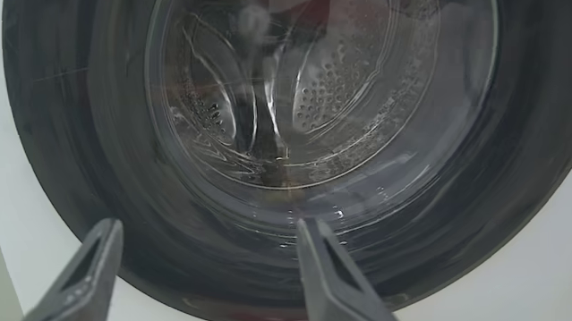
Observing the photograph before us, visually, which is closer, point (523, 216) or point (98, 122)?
point (98, 122)

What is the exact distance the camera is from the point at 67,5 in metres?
0.29

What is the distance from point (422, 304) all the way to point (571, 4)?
1.032 feet

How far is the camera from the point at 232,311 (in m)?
0.42

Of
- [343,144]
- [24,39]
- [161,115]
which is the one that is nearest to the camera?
[24,39]

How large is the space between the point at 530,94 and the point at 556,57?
0.03 metres

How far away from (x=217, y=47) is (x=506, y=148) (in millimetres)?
283

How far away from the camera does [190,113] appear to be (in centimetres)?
38.4

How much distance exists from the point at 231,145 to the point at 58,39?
0.576ft

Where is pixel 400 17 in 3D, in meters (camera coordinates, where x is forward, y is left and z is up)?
(0.417, -0.096, 0.122)

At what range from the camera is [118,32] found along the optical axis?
0.32m

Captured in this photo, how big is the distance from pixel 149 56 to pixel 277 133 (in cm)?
14.4

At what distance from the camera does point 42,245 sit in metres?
0.37

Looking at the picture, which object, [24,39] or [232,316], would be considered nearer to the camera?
[24,39]

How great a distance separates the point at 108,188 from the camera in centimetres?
34.9

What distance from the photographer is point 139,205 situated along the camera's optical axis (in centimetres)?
36.5

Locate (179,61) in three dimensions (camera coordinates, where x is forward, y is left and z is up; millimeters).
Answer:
(361, 87, 81)

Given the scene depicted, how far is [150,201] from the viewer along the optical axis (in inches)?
14.55

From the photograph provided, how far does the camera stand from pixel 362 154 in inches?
18.20

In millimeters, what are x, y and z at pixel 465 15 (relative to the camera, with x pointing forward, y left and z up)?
(417, -149, 121)

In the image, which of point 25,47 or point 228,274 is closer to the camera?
point 25,47

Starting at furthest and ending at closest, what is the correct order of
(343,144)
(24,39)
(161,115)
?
(343,144)
(161,115)
(24,39)

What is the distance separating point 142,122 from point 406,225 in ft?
0.92
